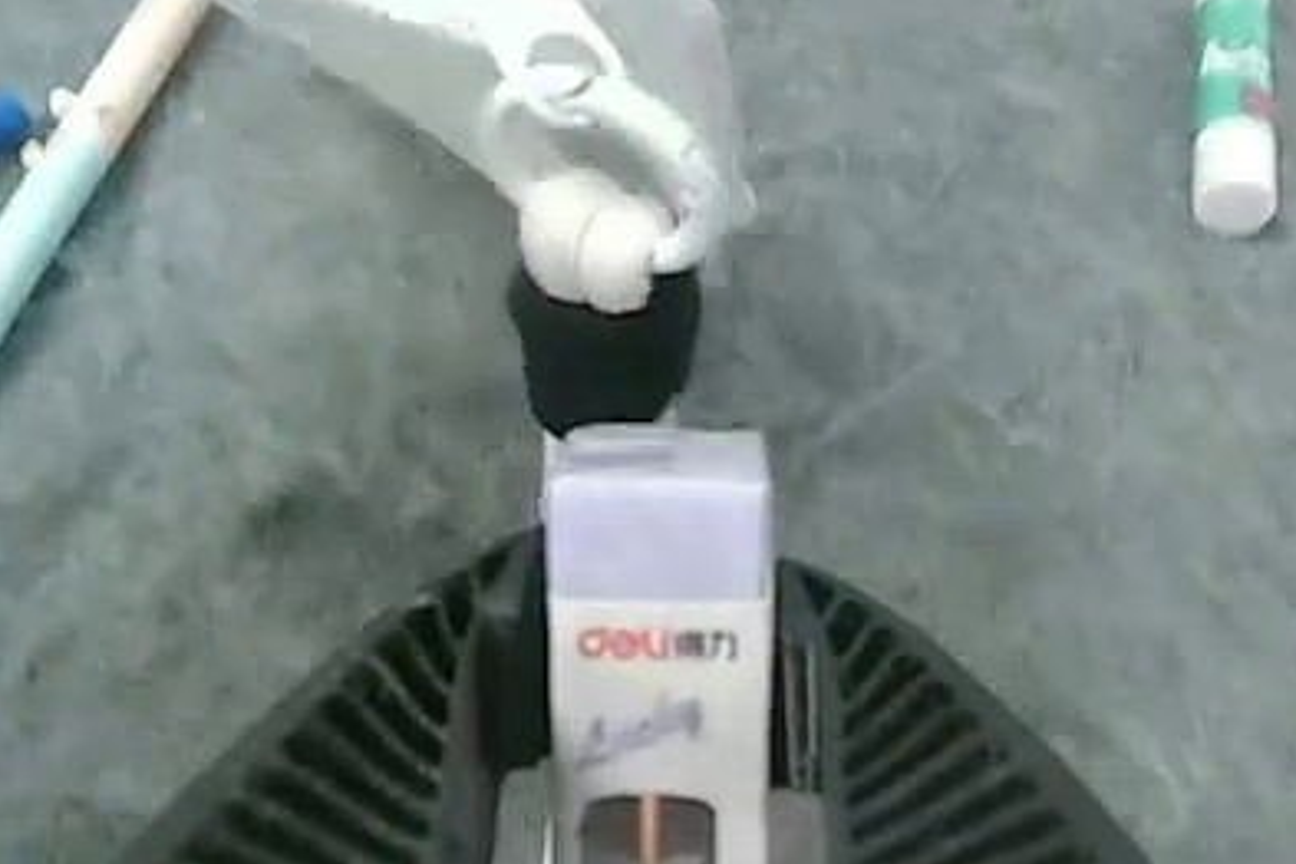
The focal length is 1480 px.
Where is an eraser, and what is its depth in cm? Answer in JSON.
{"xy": [657, 700], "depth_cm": 12.1}
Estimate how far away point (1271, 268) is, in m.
0.37
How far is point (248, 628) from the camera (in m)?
0.28
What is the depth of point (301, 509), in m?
0.30
